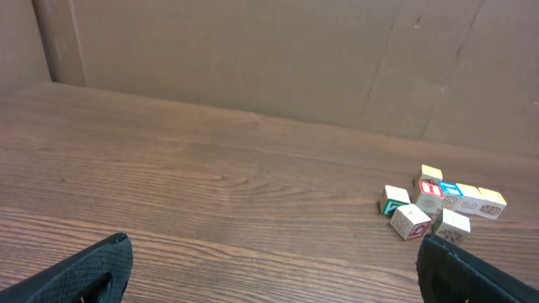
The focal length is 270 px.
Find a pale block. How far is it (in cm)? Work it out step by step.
Pixel: (494, 203)
Edge pixels: (487, 217), (493, 191)
Size in pixels = √((493 - 487)² + (217 - 191)²) = 27 px
Actual size ≈ 4.0 cm
Distance = focal length × actual size / size in pixels = 270 × 4.0 / 27 = 40.0 cm
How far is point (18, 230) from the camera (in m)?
0.282
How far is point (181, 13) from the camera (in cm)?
54.1
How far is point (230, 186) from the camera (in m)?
0.388
